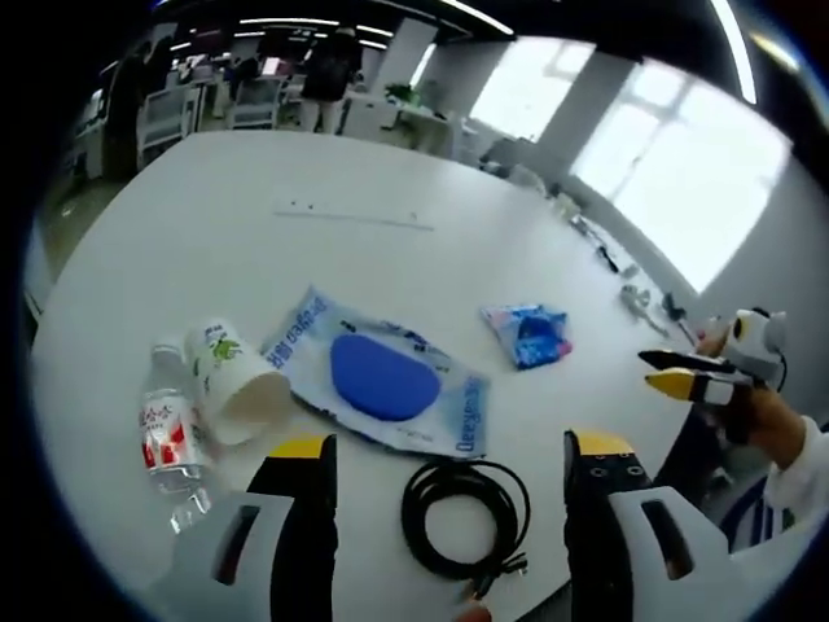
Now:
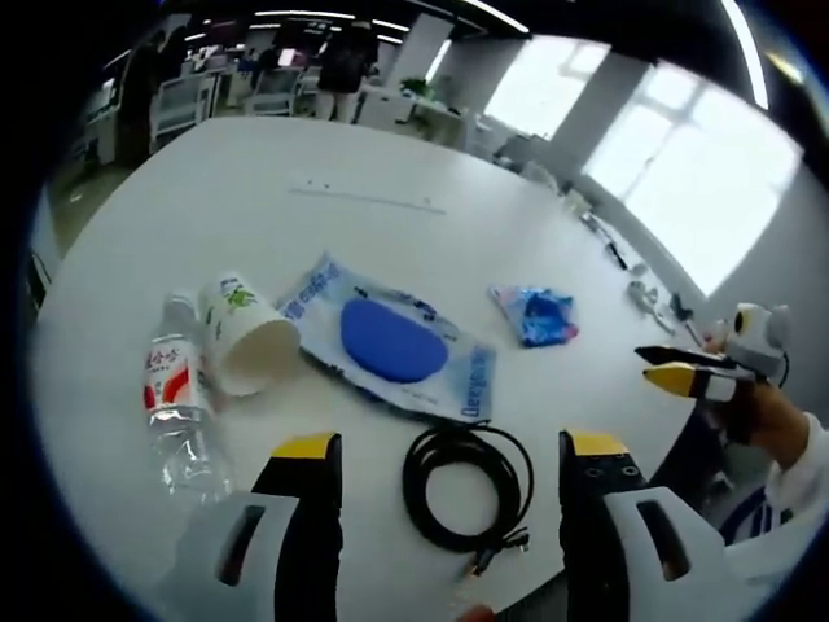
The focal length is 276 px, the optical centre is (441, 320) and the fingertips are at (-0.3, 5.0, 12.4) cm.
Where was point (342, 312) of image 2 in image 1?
[331, 349]
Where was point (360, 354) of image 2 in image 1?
[352, 394]
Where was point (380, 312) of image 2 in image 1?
[369, 347]
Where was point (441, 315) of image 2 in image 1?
[432, 345]
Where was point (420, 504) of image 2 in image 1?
[419, 535]
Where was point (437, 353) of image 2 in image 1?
[429, 386]
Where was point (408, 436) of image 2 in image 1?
[406, 472]
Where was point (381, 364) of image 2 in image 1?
[374, 403]
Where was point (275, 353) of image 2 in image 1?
[265, 402]
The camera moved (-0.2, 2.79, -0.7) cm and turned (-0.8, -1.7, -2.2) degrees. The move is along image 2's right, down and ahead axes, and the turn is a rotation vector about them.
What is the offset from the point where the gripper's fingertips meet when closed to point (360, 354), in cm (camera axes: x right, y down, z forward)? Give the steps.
Same point in image 1: (352, 394)
Lens distortion: too large to triangulate
Estimated depth ≈ 23.2 cm
Right of the camera ≈ -7.0 cm
Down from the camera ≈ 3.0 cm
Offset = (right, down, depth) − fingertips = (-7.0, 3.0, 23.2) − (-0.3, 5.0, 12.4) = (-6.7, -2.0, 10.8) cm
Between the fingers? no
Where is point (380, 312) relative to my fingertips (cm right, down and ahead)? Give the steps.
Same point in image 1: (369, 347)
Lens distortion: small
Corrected for the turn = (369, 347) rotated by (0.8, 1.7, 2.2) degrees = (377, 340)
Disparity in y = 340 − 312 = 28 px
Pixels from centre = 340 − 320 = 20 px
Depth = (focal length × move down − pixels from centre × move ahead) / disparity = (276 × 2.79 − 20 × (-0.7)) / 28 = (770.04 − (-14)) / 28 = 784.04 / 28 = 28.0 cm
Right of the camera = (x − centre x) × depth / focal length = (380 − 441) × 28.0 / 276 = -6.2 cm
Down from the camera = (y − centre y) × depth / focal length = (312 − 320) × 28.0 / 276 = -0.8 cm
Offset = (right, down, depth) − fingertips = (-6.2, -0.8, 28.0) − (-0.3, 5.0, 12.4) = (-5.9, -5.8, 15.6) cm
Between the fingers? no
